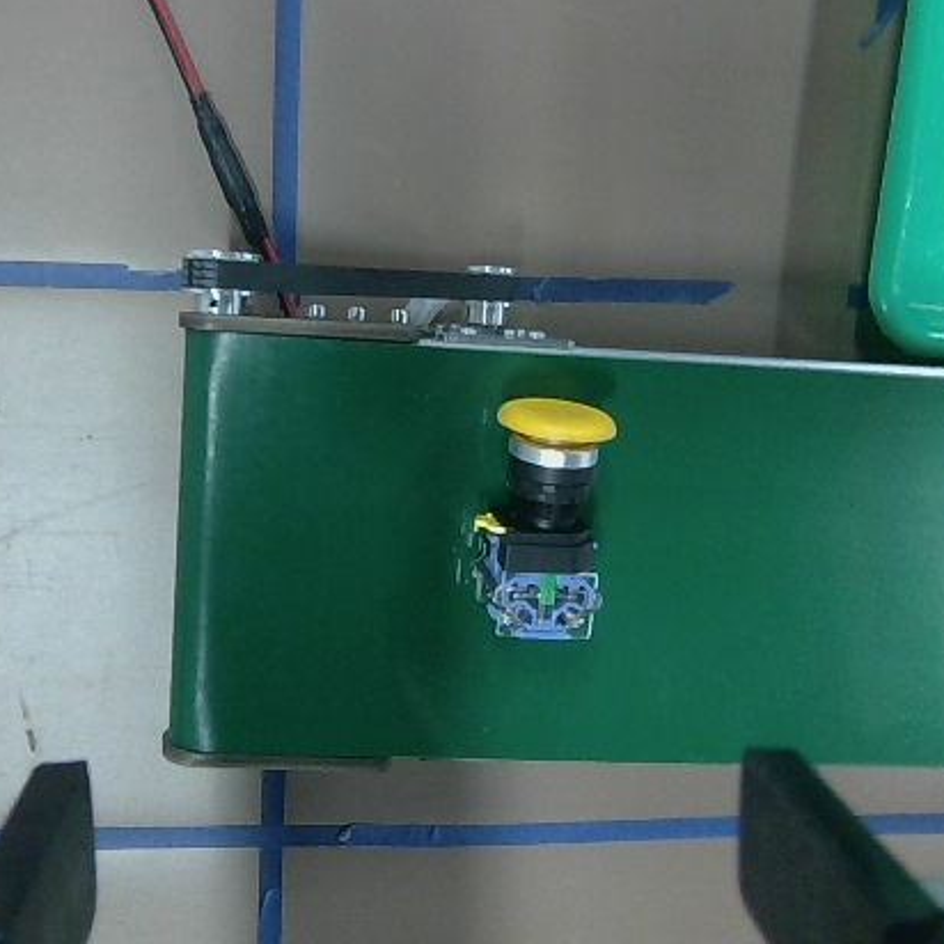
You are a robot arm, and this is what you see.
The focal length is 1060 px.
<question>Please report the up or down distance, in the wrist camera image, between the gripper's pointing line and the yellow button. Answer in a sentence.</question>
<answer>That's 2.6 centimetres up, gripper frame.</answer>
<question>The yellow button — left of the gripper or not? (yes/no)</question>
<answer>No.</answer>
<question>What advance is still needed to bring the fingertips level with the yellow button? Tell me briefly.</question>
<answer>About 20.4 centimetres.</answer>
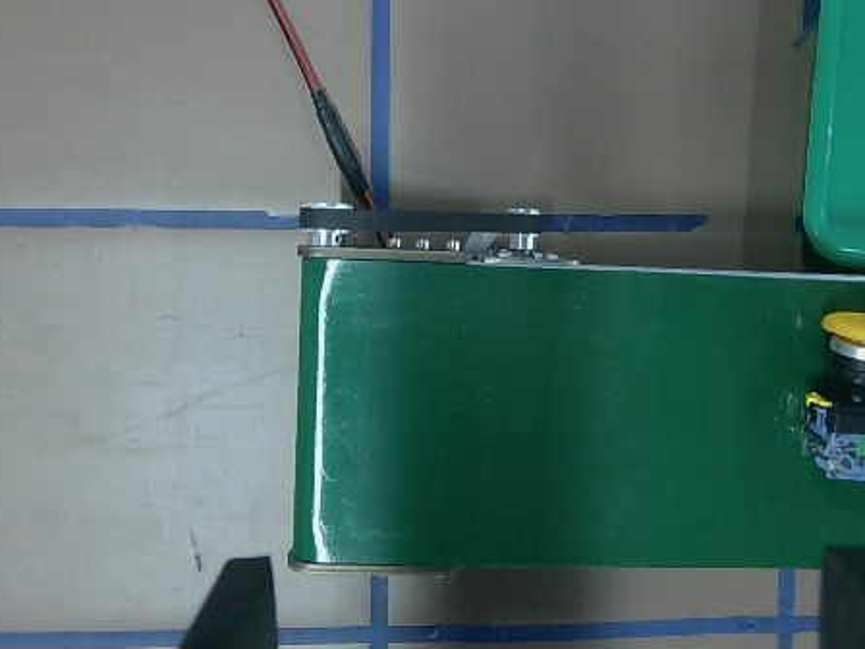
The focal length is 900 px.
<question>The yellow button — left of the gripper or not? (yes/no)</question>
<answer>No.</answer>
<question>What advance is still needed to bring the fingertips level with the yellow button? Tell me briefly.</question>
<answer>About 28.0 centimetres.</answer>
